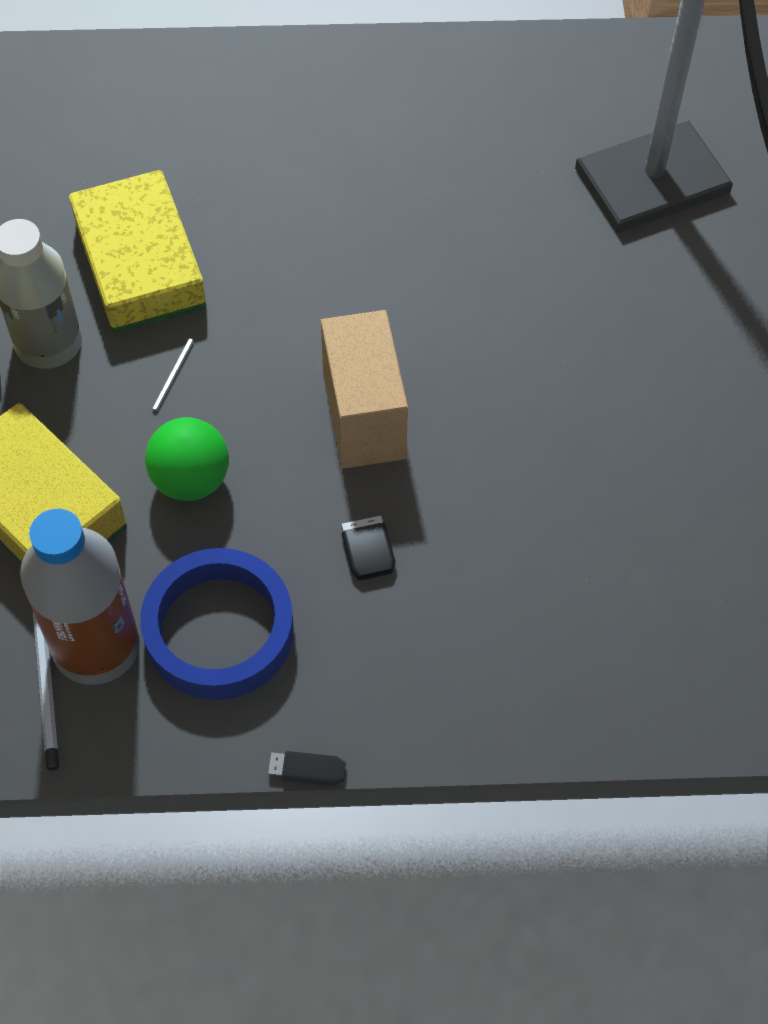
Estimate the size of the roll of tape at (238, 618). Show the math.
Physical size ≈ 9.8 cm
Endpoints: (144, 642), (291, 605)
Apparent size = √((291 - 144)² + (642 - 605)²) = 152 px
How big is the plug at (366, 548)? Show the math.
Physical size ≈ 3.0 cm
Endpoints: (346, 554), (389, 542)
Apparent size = √((389 - 346)² + (554 - 542)²) = 45 px
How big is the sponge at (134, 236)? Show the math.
Physical size ≈ 11.3 cm
Endpoints: (116, 182), (162, 320)
Apparent size = √((162 - 116)² + (320 - 182)²) = 145 px
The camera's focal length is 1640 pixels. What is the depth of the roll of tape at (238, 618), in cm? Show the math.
Depth = focal length × physical size / apparent size = 1640 × 9.8 / 152 = 105.7 cm
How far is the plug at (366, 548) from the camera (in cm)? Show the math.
Depth = focal length × physical size / apparent size = 1640 × 3.0 / 45 = 109.3 cm
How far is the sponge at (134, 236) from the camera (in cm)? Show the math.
Depth = focal length × physical size / apparent size = 1640 × 11.3 / 145 = 127.8 cm
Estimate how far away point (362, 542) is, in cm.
110.4
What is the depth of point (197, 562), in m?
1.080
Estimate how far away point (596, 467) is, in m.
1.145
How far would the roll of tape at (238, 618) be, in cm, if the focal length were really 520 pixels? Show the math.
Depth = focal length × physical size / apparent size = 520 × 9.8 / 152 = 33.5 cm
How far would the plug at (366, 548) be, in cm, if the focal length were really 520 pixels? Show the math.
Depth = focal length × physical size / apparent size = 520 × 3.0 / 45 = 34.7 cm
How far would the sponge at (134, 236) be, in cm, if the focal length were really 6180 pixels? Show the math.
Depth = focal length × physical size / apparent size = 6180 × 11.3 / 145 = 481.6 cm
